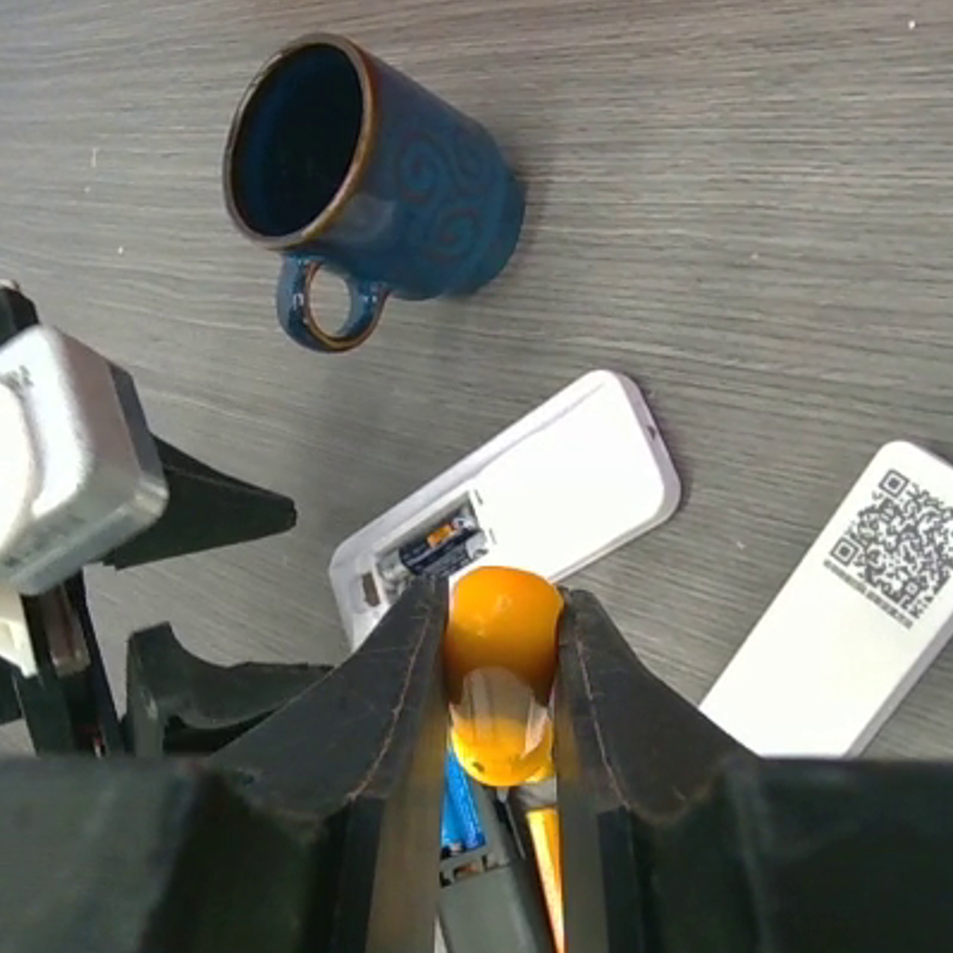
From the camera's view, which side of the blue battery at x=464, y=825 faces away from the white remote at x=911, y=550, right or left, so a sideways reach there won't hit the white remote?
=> left
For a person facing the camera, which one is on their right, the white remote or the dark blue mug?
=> the dark blue mug
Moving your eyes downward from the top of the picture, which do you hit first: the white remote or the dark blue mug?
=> the dark blue mug
